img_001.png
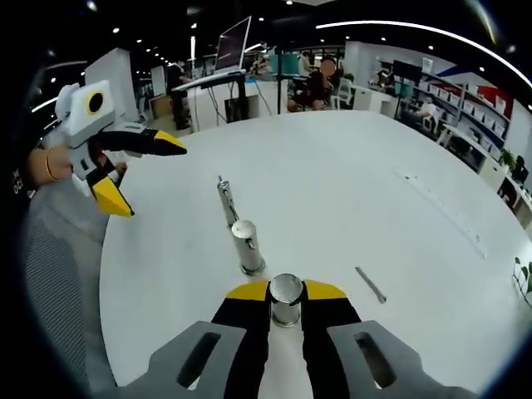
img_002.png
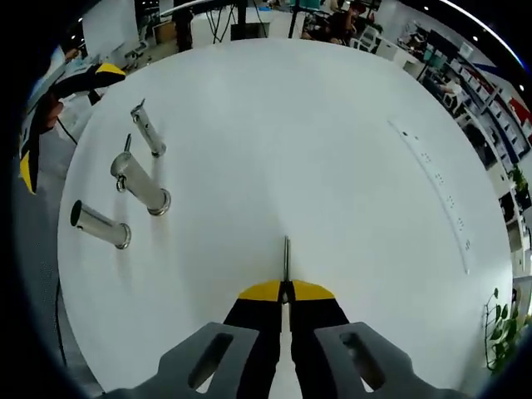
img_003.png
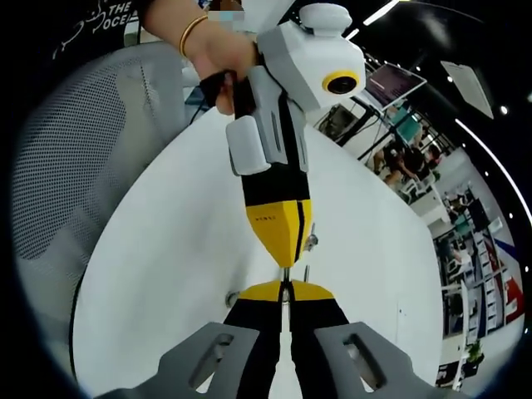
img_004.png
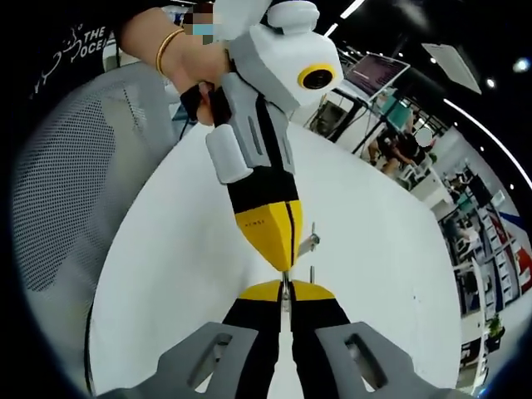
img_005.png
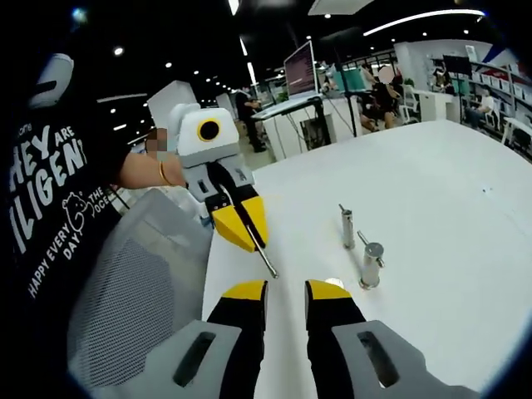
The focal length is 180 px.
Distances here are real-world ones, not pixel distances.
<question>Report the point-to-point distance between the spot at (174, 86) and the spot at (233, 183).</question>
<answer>438.3cm.</answer>
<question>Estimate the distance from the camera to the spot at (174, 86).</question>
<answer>283.8cm.</answer>
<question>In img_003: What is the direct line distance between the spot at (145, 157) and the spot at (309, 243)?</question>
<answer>28.6cm.</answer>
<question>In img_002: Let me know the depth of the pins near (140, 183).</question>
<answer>9.6cm.</answer>
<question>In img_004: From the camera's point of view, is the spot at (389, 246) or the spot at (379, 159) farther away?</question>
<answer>The spot at (379, 159).</answer>
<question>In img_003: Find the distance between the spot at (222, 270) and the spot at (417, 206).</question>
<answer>381.6cm.</answer>
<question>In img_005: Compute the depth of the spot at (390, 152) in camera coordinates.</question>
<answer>41.9cm.</answer>
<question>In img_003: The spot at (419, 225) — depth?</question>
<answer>66.1cm.</answer>
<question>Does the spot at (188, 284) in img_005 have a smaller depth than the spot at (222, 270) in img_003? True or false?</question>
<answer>False.</answer>
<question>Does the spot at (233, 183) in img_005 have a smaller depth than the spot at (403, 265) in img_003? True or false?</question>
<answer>True.</answer>
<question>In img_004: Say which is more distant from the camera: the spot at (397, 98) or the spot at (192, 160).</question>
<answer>The spot at (397, 98).</answer>
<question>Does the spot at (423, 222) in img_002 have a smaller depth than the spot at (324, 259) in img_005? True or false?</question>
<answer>True.</answer>
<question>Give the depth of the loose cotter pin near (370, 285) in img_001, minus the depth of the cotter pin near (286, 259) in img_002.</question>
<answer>2.4cm.</answer>
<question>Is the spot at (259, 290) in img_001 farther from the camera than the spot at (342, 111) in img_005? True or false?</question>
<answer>False.</answer>
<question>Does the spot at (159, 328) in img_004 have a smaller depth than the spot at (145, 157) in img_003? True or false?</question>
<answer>True.</answer>
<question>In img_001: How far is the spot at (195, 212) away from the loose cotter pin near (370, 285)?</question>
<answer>24.6cm.</answer>
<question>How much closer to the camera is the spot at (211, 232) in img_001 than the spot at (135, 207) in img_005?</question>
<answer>3.8cm.</answer>
